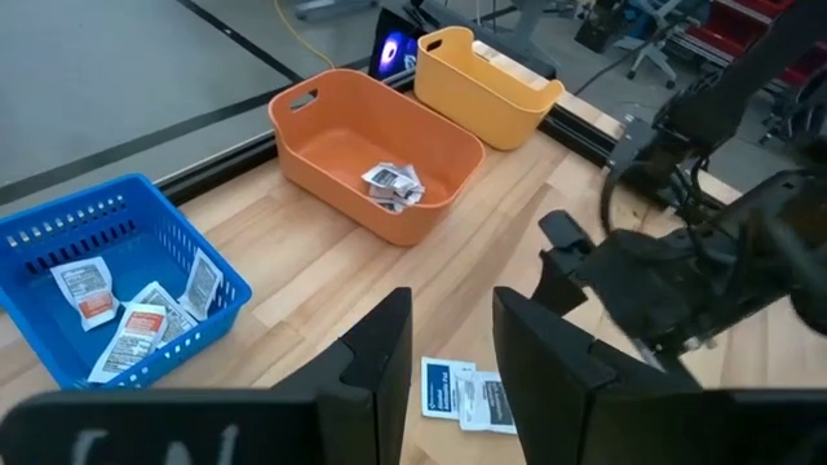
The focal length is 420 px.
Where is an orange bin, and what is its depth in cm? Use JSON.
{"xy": [323, 116], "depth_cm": 48.7}
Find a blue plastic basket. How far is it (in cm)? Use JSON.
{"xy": [52, 233], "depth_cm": 30.4}
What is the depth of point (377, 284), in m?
0.396
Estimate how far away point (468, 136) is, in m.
0.459
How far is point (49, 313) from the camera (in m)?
0.298
